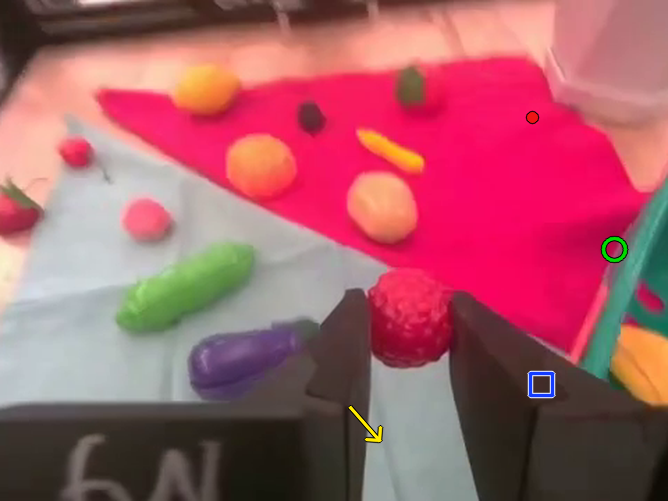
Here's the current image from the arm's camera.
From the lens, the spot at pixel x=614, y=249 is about 28.5 cm away.
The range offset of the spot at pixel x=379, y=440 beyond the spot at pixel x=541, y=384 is 16.8 cm.
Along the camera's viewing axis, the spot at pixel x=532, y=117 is 37.2 cm out.
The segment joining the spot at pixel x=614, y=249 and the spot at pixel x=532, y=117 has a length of 14.4 cm.
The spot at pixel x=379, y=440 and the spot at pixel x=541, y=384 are 18.5 cm apart.
